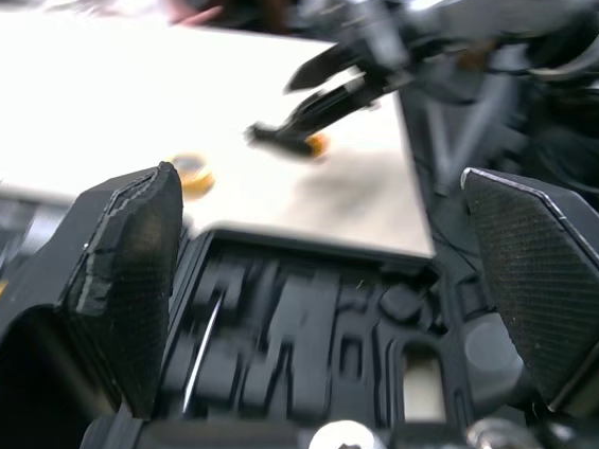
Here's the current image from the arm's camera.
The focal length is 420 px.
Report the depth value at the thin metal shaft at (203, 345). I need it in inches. Close to 10.7in.
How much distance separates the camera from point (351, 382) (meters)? Point (351, 382) sits about 0.266m away.
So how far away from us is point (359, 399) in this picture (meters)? 0.259m from the camera.
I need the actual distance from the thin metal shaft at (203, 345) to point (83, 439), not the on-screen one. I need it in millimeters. The distance is about 207mm.
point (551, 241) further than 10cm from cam No.
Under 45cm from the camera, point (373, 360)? Yes.
